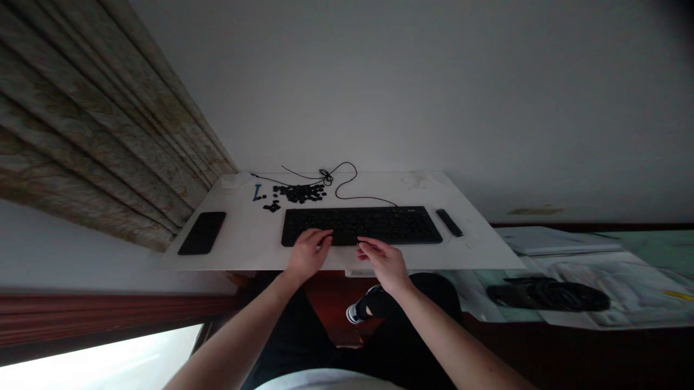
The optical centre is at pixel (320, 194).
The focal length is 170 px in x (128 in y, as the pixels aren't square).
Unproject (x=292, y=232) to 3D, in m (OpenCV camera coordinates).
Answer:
(-0.075, 0.137, 0.456)

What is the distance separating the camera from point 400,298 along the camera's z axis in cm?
29.2

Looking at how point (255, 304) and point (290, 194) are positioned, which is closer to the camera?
point (255, 304)

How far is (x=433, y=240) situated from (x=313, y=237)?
32.1 cm

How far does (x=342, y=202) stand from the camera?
557 millimetres

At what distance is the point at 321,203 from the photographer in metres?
0.553

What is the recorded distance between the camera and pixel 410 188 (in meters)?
0.589

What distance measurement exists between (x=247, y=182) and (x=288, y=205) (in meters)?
0.215

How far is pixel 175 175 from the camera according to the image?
1.407ft

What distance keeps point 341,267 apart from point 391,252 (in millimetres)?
144

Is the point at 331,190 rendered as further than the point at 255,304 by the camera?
Yes

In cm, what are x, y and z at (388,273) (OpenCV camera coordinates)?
(12.1, 18.8, 30.4)

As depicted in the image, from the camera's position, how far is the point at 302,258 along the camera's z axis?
1.102 feet

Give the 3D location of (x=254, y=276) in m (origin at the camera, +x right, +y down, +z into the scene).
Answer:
(-0.398, 0.654, 1.018)

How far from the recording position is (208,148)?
53.5 cm

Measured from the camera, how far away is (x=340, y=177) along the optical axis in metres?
0.613

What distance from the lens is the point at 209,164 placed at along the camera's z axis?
0.595m

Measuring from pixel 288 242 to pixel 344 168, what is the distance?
39.4cm

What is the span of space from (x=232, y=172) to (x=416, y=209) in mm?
654

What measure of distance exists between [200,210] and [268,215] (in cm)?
23.0
